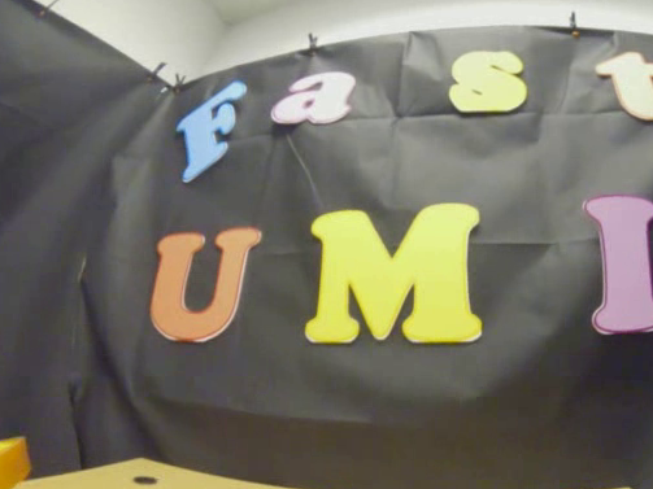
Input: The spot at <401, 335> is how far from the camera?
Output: 77.6 cm
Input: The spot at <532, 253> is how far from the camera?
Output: 72.3 cm
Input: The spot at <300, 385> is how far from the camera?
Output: 81.2 cm
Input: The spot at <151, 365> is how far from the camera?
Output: 96.8 cm
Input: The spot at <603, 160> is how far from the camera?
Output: 73.7 cm
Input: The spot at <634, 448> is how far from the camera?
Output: 53.0 cm
